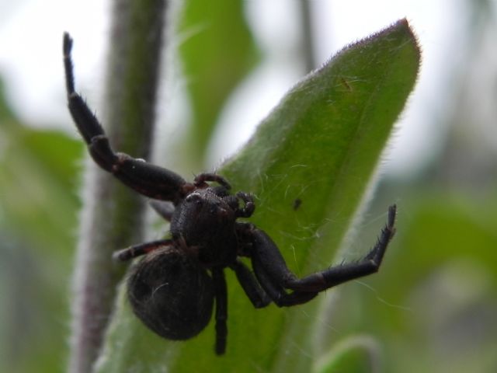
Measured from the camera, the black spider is 6.6 cm away.
